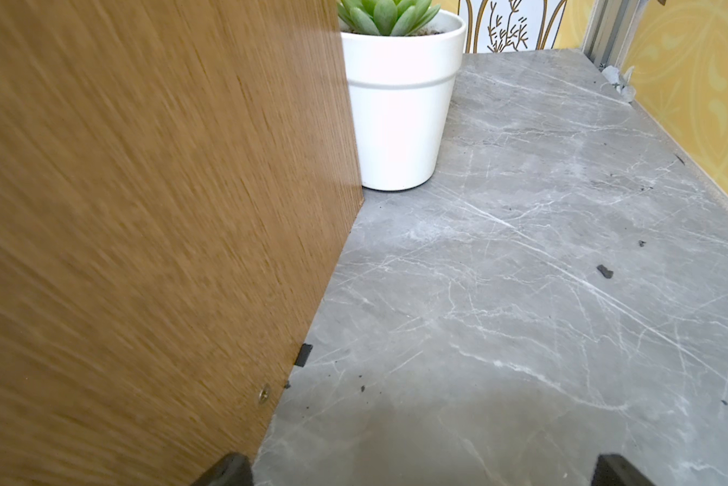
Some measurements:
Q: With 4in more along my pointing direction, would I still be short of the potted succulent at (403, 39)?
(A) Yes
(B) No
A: A
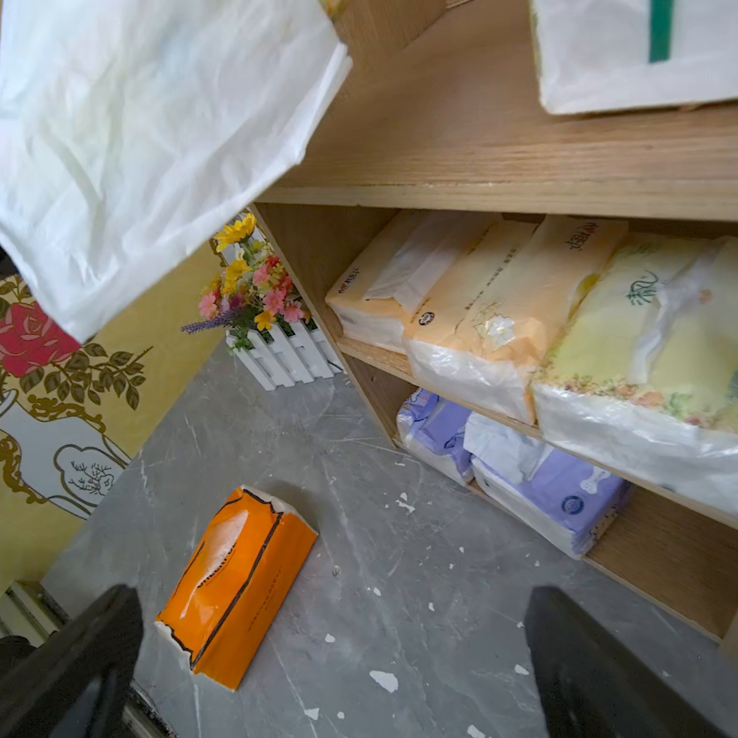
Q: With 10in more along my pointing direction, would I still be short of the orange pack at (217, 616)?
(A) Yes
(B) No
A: B
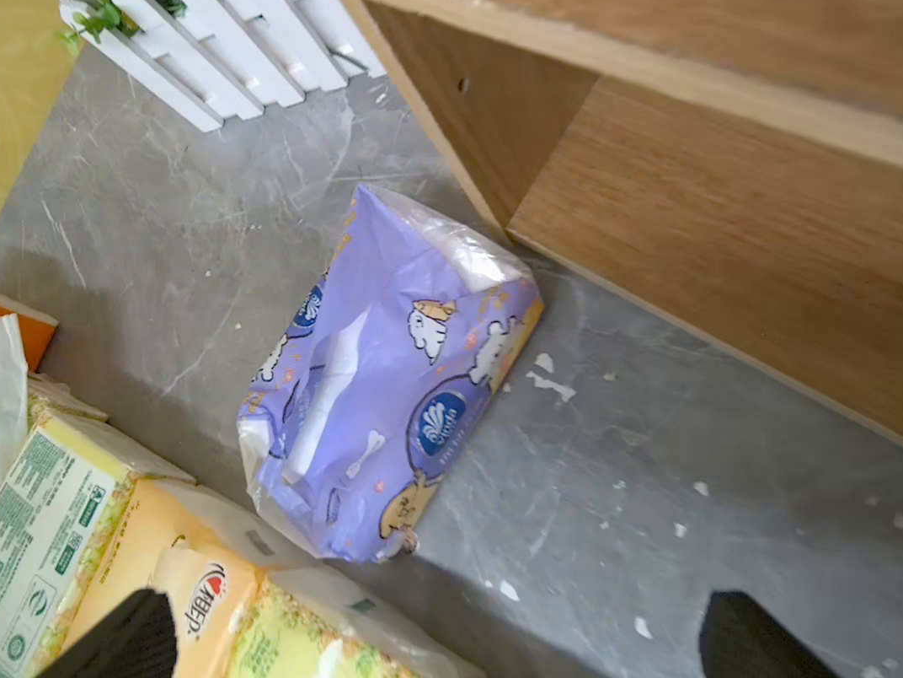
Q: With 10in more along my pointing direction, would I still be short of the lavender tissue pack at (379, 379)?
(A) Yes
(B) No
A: B
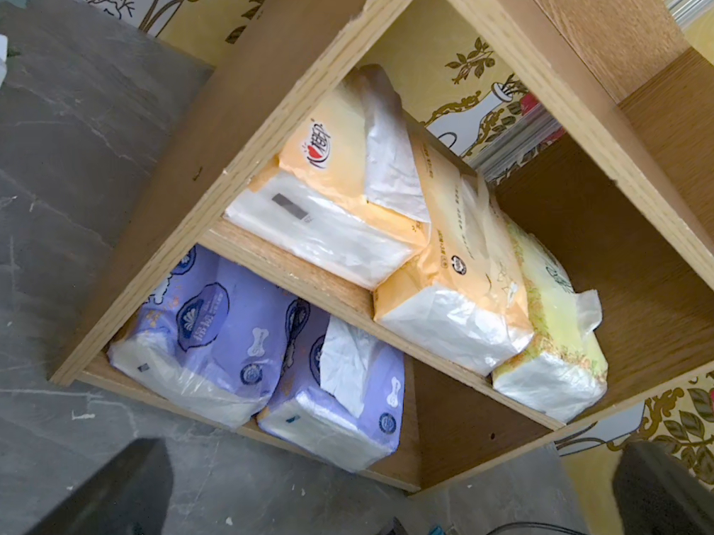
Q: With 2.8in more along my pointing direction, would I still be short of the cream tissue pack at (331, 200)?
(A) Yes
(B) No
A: A
